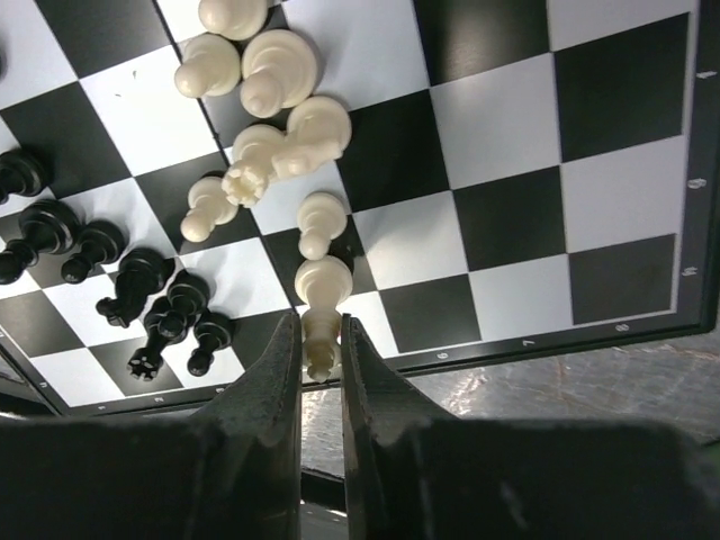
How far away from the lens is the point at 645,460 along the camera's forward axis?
3.4cm

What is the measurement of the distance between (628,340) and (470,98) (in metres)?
0.108

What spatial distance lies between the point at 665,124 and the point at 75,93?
168 millimetres

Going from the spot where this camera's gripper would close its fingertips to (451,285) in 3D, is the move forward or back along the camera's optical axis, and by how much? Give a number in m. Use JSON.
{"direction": "forward", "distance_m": 0.021}

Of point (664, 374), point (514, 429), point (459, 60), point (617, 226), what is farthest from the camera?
point (664, 374)

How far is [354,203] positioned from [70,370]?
0.155 meters

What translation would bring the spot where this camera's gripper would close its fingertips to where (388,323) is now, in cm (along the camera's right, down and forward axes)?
(2.2, 0.2, 3.3)

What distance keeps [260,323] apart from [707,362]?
181 millimetres

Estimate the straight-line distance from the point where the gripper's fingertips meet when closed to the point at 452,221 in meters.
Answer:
0.053

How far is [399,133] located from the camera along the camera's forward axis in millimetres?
141

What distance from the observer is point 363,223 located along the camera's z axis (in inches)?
6.23

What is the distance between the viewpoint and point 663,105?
133 millimetres

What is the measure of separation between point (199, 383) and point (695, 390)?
213mm

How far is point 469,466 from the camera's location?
0.033 meters

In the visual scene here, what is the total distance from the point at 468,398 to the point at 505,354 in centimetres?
4.7

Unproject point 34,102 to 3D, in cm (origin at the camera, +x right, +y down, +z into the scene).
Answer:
(-9.9, -5.1, 14.0)

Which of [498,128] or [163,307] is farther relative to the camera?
[163,307]

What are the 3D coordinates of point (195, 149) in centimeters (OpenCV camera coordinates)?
(-5.1, -3.7, 14.6)

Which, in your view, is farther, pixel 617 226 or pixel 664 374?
pixel 664 374

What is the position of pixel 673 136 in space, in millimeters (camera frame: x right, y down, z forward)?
(86, -37, 138)

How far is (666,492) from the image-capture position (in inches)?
1.27

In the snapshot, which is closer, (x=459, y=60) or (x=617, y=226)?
(x=459, y=60)

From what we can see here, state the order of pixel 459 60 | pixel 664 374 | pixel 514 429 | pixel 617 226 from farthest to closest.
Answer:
pixel 664 374
pixel 617 226
pixel 459 60
pixel 514 429

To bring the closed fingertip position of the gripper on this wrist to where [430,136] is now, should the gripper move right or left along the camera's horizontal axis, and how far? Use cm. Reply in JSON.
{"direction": "right", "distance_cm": 3.1}

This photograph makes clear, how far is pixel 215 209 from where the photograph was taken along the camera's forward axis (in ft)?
0.468

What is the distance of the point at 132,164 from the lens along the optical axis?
150mm

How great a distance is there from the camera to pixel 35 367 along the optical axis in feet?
0.687
